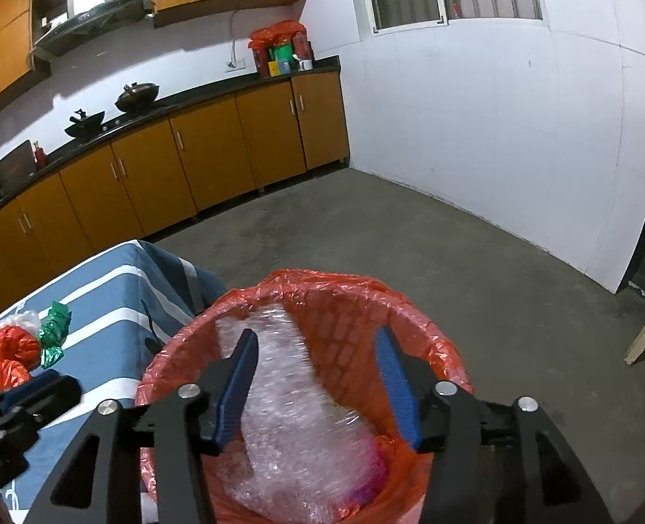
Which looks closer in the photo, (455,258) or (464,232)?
(455,258)

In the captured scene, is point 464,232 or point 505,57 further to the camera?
point 464,232

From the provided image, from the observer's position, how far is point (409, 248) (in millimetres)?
1193

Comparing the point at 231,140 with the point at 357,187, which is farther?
the point at 357,187

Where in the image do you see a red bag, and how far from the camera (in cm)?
(347, 287), 29.5 cm

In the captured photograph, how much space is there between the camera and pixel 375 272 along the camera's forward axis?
1.103 m

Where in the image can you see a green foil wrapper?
(54, 332)

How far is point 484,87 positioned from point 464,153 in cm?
35.6

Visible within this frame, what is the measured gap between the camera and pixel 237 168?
1702 mm

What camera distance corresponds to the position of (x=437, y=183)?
1474 mm

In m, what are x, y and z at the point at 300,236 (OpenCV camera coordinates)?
(-0.105, -0.126, 1.412)

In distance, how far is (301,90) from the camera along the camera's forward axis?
64.94 inches

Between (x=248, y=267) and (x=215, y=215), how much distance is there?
73.5 centimetres

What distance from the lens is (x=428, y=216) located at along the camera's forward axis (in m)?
1.387

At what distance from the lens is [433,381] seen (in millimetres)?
81

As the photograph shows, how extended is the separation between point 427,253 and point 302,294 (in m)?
0.959

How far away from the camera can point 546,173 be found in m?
0.870

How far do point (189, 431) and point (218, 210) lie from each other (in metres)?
1.950

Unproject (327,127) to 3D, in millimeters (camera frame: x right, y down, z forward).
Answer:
(34, -941, 1873)
